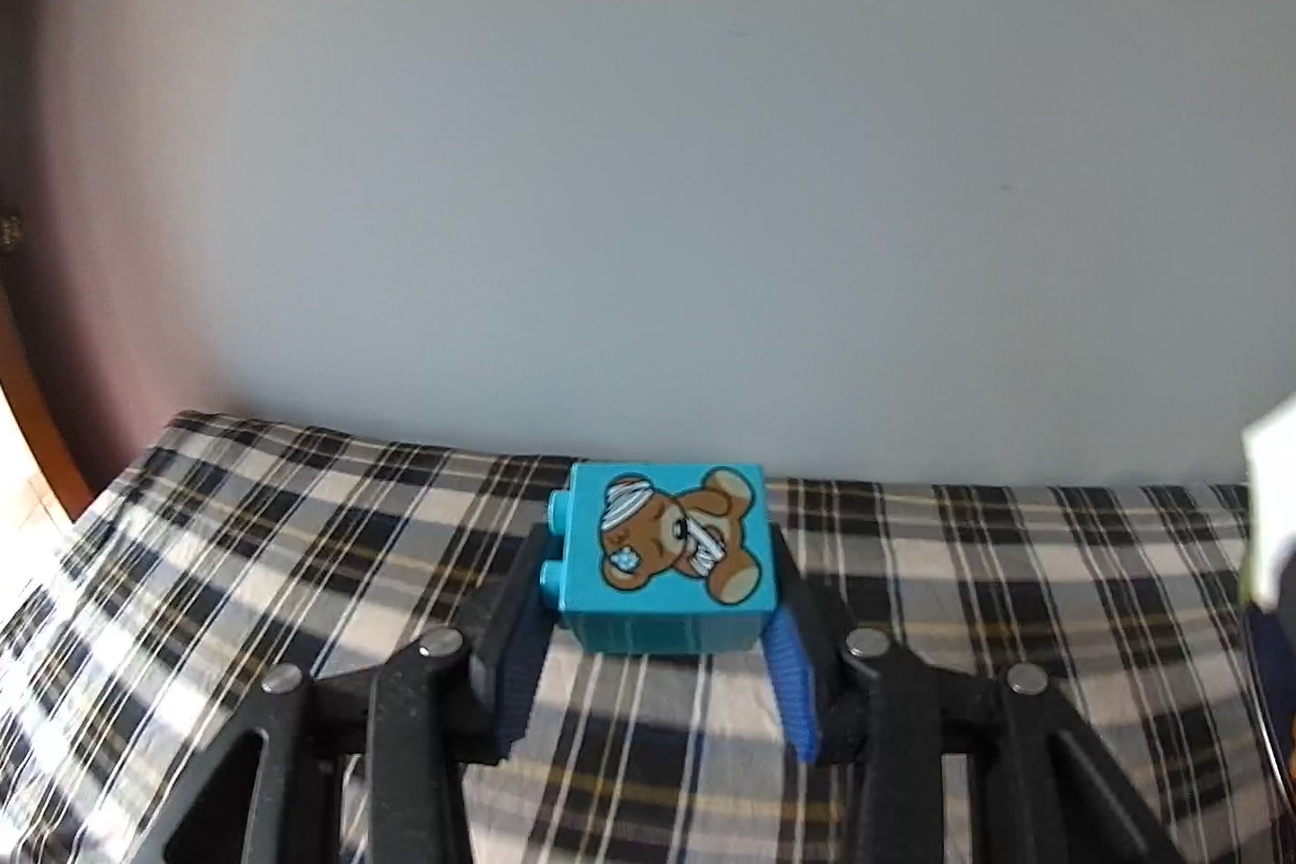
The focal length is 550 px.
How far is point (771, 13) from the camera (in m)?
0.160
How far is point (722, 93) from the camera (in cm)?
17.9
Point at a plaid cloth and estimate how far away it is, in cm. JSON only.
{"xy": [653, 815], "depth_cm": 11.6}
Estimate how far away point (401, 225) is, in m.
0.224
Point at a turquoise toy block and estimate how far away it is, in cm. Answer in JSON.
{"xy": [663, 567], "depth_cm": 9.2}
